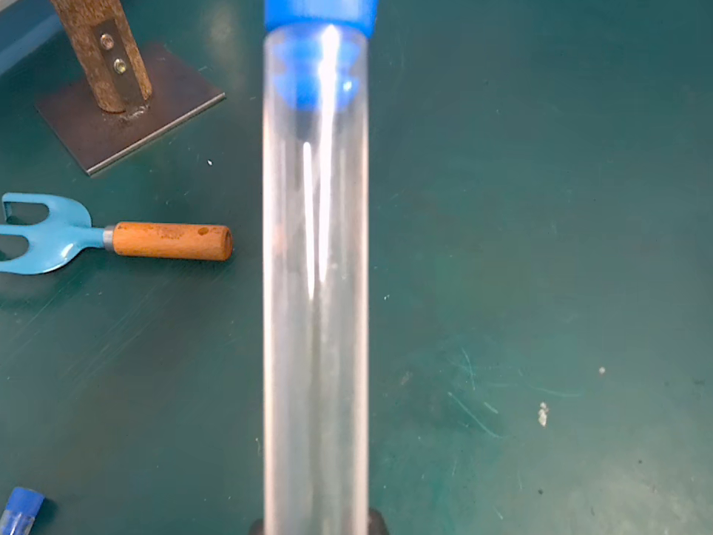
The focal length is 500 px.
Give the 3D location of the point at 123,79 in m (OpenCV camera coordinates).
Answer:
(-0.194, -0.145, 0.386)

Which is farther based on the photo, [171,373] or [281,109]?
[171,373]

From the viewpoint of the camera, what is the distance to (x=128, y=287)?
0.316 m

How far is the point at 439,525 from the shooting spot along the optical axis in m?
0.239

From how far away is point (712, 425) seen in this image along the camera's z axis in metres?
0.263

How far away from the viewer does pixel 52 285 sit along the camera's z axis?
1.042 feet

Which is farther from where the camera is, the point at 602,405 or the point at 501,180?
the point at 501,180

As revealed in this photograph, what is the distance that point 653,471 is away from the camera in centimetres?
25.1

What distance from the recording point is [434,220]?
339 millimetres

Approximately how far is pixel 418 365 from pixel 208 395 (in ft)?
0.383

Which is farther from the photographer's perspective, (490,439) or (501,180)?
(501,180)

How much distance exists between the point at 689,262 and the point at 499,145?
0.448ft

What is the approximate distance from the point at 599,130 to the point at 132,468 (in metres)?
0.375

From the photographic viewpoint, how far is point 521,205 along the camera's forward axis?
0.345 m

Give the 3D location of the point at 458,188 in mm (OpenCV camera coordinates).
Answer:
(69, -52, 354)

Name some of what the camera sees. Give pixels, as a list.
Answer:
- test tube [316,298]

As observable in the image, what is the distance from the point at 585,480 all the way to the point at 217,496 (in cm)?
17.6

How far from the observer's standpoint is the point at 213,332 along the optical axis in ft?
0.970
